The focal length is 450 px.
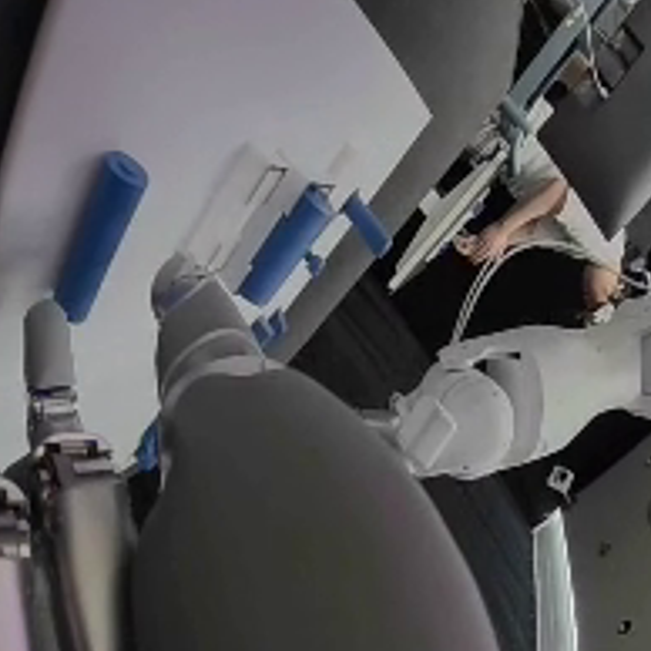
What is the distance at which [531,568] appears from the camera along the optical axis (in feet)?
8.48

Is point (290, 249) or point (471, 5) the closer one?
point (290, 249)

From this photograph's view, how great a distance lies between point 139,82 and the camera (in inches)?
4.66

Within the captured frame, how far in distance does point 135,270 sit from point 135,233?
2.3 centimetres

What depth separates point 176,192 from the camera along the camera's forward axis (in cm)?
17.3

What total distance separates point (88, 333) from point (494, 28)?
0.43 m

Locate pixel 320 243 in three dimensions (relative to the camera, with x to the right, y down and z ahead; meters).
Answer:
(-0.003, -0.055, 0.384)

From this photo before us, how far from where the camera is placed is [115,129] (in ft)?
0.40

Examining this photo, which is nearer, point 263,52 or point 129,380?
point 263,52

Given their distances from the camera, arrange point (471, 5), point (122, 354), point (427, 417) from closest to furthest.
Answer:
point (122, 354) < point (471, 5) < point (427, 417)

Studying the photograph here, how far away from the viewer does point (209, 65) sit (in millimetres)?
140

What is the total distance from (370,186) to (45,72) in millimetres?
333

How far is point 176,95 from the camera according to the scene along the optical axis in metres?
0.14

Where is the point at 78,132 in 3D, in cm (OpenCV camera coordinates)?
(-6.4, -4.6, 10.9)

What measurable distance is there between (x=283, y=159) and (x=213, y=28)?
0.08m

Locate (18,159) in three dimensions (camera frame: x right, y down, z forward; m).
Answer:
(-0.075, -0.038, 0.095)

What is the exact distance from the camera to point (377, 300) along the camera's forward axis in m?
2.38

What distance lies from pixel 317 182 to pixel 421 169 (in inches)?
15.41

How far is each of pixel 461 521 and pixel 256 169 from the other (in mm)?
2020

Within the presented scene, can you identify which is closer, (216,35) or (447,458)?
(216,35)

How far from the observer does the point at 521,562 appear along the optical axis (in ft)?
8.09

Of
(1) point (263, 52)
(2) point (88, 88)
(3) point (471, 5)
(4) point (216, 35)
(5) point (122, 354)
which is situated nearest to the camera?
(2) point (88, 88)

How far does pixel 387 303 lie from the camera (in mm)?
2436
